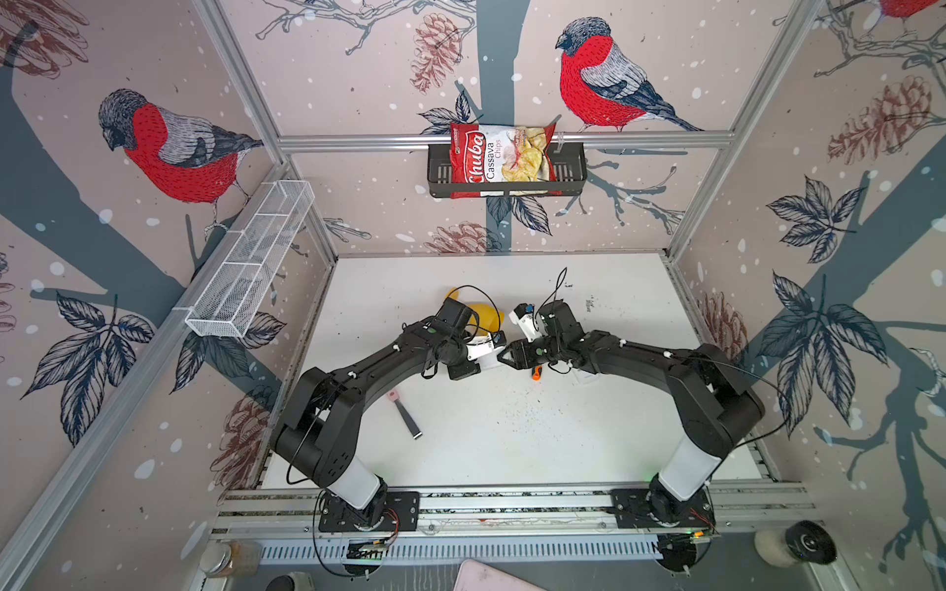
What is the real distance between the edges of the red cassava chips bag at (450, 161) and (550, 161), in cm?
24.8
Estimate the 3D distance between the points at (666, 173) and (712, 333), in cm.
49.5
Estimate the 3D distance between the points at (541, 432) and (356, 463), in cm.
45.6
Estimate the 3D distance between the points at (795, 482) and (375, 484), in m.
0.901
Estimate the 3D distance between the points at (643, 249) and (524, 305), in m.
0.668
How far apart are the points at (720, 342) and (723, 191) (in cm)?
43.4
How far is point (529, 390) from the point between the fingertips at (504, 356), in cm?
11.6
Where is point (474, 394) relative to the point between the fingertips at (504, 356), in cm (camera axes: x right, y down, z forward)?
-7.7, 10.0, 1.5
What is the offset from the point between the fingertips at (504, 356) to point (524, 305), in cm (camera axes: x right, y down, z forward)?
4.4, -13.1, -4.6
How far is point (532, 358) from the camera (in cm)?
81.2
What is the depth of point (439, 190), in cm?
93.6
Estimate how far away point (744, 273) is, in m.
0.930
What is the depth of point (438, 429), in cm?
86.5
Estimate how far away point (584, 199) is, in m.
1.129
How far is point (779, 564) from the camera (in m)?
0.660
